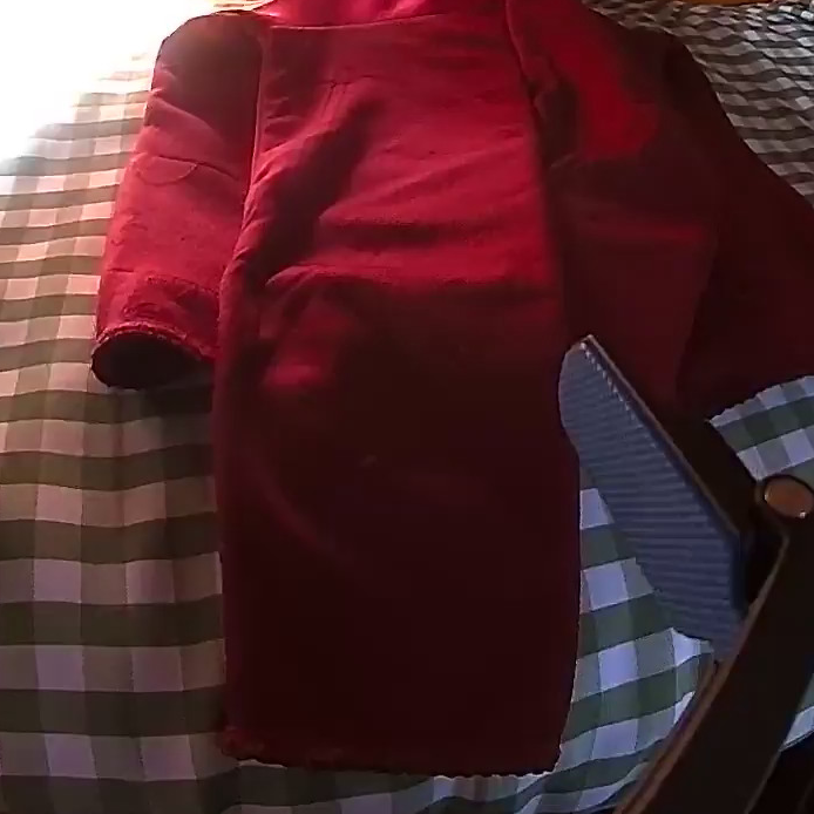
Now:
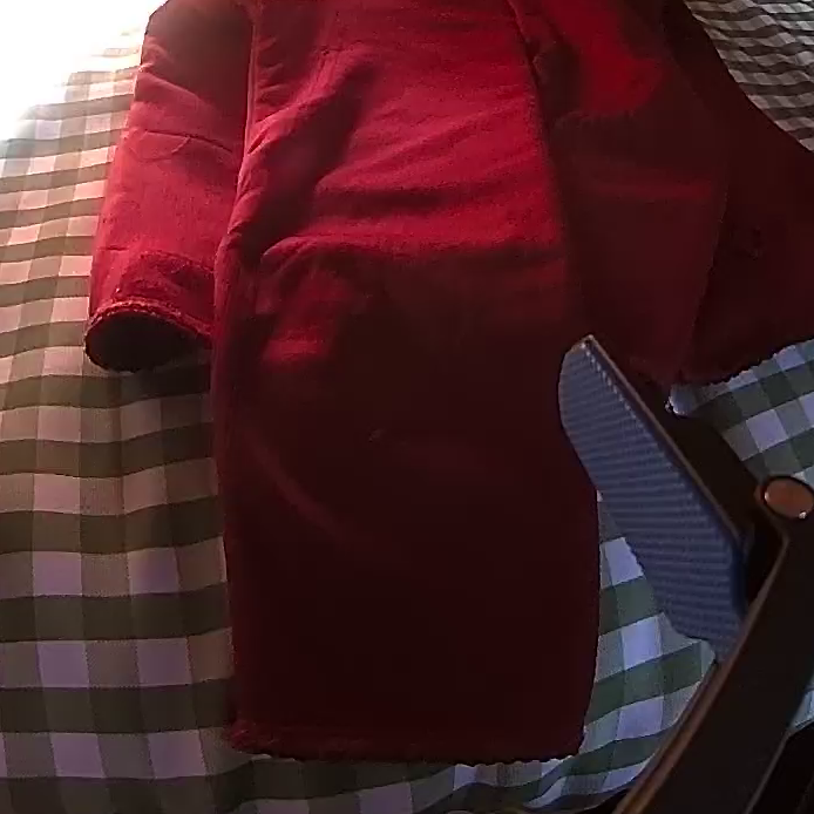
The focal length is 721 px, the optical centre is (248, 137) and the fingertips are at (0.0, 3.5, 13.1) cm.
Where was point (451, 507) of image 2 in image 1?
[440, 530]
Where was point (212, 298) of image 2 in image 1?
[216, 322]
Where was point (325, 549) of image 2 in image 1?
[317, 566]
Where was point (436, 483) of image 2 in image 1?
[426, 507]
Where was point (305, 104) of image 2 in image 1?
[311, 137]
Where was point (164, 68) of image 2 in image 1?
[174, 94]
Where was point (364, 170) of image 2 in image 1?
[366, 204]
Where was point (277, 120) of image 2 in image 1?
[283, 151]
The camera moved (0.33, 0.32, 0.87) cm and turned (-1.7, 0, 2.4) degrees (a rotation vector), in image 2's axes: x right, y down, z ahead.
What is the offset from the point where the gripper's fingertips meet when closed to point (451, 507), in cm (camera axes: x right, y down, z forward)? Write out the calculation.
Same point in image 1: (440, 530)
Lens distortion: too large to triangulate
Depth ~ 15.9 cm
Right of the camera ~ 5.1 cm
Down from the camera ~ 9.3 cm
Offset = (right, down, depth) - fingertips = (5.1, 9.3, 15.9) - (0.0, 3.5, 13.1) = (5.1, 5.8, 2.8) cm
Would closing now pinch that exact spot? no
